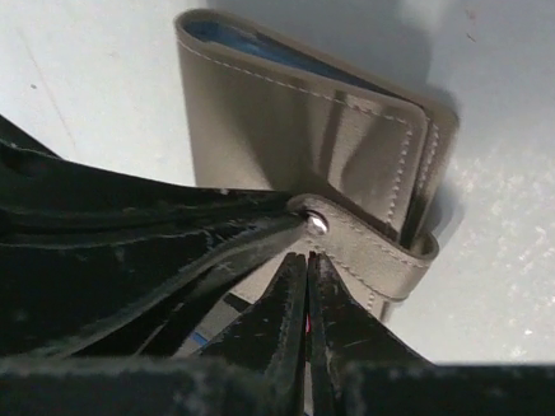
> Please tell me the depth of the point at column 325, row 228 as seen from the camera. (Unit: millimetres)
The camera is 155 millimeters from the point at column 325, row 228.
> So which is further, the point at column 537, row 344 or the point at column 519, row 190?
The point at column 537, row 344 is deeper.
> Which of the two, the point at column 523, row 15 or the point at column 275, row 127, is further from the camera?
The point at column 275, row 127 is the farther one.
